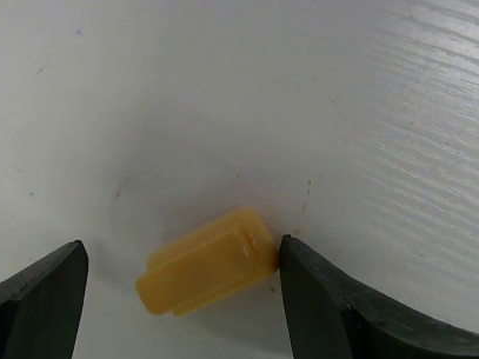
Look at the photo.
> What is the maximum extent of the small yellow eraser (cm)? A rough figure will do.
5 centimeters.
> Check whether the width of the small yellow eraser is under 4.8 centimeters.
Yes.
